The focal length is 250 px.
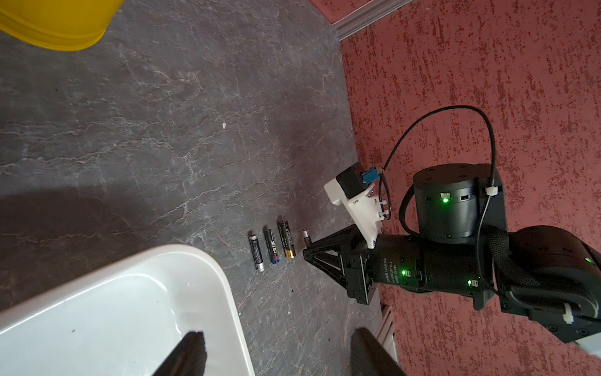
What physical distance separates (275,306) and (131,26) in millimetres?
321

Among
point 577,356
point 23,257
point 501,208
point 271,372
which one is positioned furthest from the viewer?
point 577,356

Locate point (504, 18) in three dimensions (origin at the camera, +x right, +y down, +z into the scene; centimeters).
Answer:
(41.1, -32.2, 57.0)

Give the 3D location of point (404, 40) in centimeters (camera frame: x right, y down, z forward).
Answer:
(25.2, -33.9, 66.4)

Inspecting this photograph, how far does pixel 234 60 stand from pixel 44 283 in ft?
0.946

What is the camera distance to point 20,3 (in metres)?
0.129

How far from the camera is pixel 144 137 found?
0.689ft

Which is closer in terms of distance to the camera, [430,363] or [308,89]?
[308,89]

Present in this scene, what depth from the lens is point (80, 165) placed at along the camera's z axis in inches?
6.60

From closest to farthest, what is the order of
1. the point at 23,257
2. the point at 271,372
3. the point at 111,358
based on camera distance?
the point at 23,257
the point at 111,358
the point at 271,372

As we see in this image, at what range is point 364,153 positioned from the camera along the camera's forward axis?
734 millimetres

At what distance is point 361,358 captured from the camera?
8.3cm

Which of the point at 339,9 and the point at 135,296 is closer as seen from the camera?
the point at 135,296

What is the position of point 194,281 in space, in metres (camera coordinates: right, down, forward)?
(-0.082, 0.067, 0.185)

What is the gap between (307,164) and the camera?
45.2 centimetres

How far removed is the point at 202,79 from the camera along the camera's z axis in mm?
276

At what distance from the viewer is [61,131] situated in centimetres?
16.1

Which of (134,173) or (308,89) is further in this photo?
(308,89)

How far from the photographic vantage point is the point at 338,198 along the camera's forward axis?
0.316 metres

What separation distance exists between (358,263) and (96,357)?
0.799ft

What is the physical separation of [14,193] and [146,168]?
0.273 feet

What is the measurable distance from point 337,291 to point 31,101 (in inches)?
18.43

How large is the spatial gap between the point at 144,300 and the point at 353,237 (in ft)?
0.767
